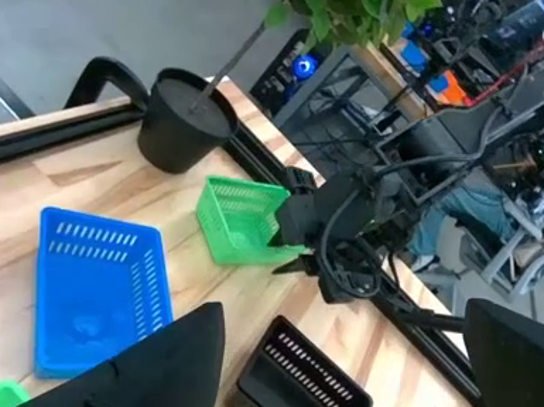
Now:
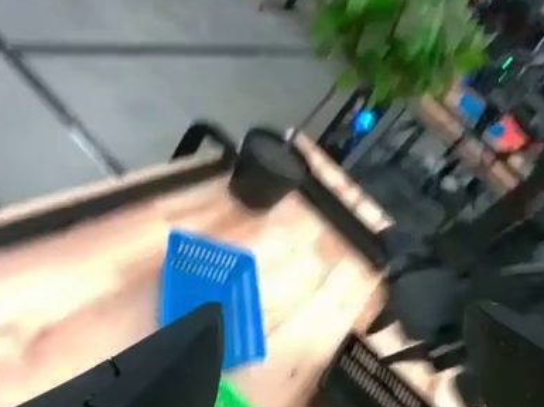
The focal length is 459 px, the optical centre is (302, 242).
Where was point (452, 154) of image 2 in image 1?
[394, 105]
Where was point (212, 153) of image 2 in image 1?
[116, 99]
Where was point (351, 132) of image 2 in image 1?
[291, 75]
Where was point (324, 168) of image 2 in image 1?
[252, 121]
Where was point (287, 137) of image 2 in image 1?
[207, 83]
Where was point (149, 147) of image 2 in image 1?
[61, 84]
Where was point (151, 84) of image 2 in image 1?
[64, 9]
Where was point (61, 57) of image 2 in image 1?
out of view
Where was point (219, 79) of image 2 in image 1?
[146, 9]
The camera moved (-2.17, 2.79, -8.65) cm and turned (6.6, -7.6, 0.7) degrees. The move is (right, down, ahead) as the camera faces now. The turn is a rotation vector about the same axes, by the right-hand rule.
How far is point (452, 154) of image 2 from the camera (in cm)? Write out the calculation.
In image 1: (394, 105)
Lens distortion: small
Corrected for the turn = (394, 105) rotated by (-6.6, 7.6, -0.7) degrees = (455, 156)
Disparity in x = 455 - 452 = 3 px, too small to triangulate
Depth by eye ~ 201.8 cm
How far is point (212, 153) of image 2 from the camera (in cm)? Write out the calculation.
In image 1: (116, 99)
Lens distortion: small
Corrected for the turn = (116, 99) rotated by (-6.6, 7.6, -0.7) degrees = (186, 162)
Disparity in x = 186 - 212 = -26 px
Pixels from centre = 186 - 302 = -116 px
Depth = (focal length * move right - pixels from centre * move ahead) / disparity = (459 * (-2.17) - (-116) * (-8.65)) / (-26) = (-996.03 - 1003.4) / (-26) = -1999.43 / (-26) = 76.9 cm
